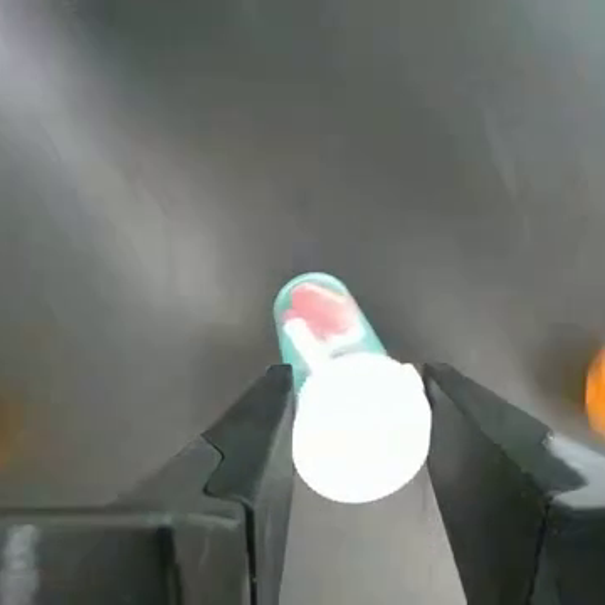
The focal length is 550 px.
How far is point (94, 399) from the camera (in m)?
0.250
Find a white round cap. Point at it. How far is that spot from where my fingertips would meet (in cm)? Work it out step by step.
Where the fingertips would meet: at (367, 393), depth ≈ 10.9 cm
White round cap: at (362, 426), depth ≈ 9.4 cm
Forward = object depth − fingertip depth = 9.4 − 10.9 = -1.5 cm
Right of the fingertips ≈ -0.2 cm
Down from the fingertips ≈ 0.3 cm
Distance = √(forward² + right² + down²) = √((-1.5)² + (-0.2)² + 0.3²) = 1.5 cm
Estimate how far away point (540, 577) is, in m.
0.061
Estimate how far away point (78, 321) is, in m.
0.251
